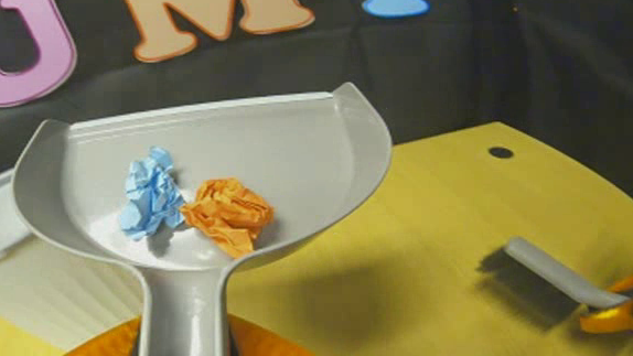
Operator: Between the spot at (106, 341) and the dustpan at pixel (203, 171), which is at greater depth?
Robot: My answer is the dustpan at pixel (203, 171).
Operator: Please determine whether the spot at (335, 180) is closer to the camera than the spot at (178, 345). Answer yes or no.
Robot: No.
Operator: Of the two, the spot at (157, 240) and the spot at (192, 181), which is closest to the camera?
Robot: Looks like the spot at (157, 240).
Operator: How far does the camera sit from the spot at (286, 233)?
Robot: The depth is 182 millimeters.
